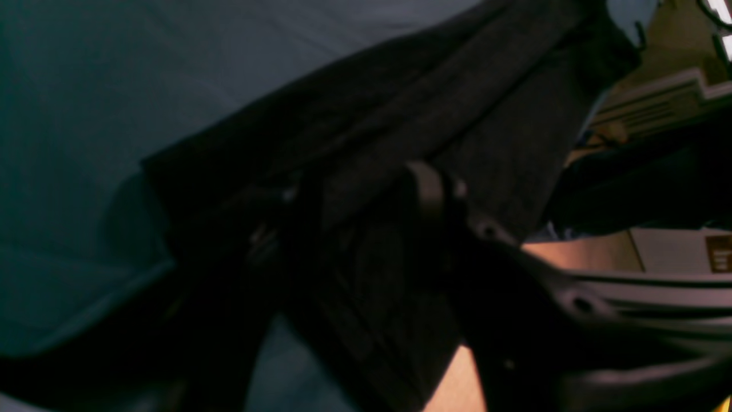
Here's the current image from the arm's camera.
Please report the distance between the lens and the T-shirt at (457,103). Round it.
Maybe 28cm.
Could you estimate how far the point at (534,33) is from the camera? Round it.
38cm, roughly.
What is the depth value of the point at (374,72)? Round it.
Maybe 24cm.
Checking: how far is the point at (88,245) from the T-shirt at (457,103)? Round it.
It comes to 28cm.
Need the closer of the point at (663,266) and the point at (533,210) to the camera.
The point at (533,210), it seems.
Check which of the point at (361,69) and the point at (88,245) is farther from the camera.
The point at (361,69) is the more distant one.
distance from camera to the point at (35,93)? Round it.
Its depth is about 14cm.
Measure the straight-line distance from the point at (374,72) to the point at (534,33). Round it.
Close to 26cm.
